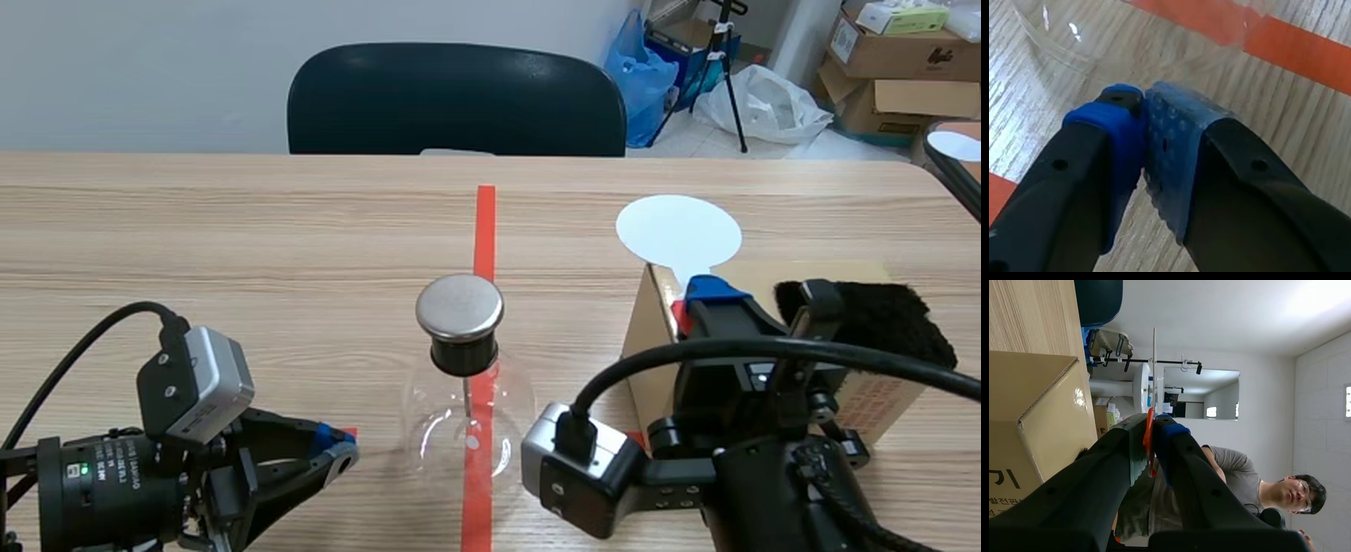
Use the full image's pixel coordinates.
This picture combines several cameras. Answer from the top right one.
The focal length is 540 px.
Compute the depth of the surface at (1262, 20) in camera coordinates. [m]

Around 0.198 m

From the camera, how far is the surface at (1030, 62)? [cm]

Around 18.1 cm

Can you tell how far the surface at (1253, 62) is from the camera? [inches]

Around 7.5 in

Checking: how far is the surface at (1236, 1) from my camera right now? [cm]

Around 20.1 cm

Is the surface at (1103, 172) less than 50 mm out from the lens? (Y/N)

N

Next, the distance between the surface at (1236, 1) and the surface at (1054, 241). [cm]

Around 14.0 cm

